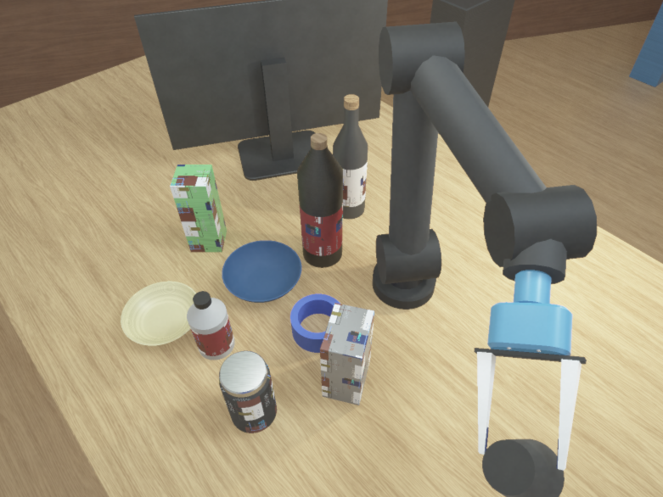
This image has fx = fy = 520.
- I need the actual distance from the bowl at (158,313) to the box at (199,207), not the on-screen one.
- 9.0 in
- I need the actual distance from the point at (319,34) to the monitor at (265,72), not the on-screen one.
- 5.9 in
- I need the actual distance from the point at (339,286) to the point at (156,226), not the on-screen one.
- 18.3 in
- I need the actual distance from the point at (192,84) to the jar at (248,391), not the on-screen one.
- 29.0 in
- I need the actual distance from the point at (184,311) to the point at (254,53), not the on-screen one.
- 23.2 in
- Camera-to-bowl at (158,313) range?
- 41.2 in
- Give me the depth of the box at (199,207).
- 41.6 in
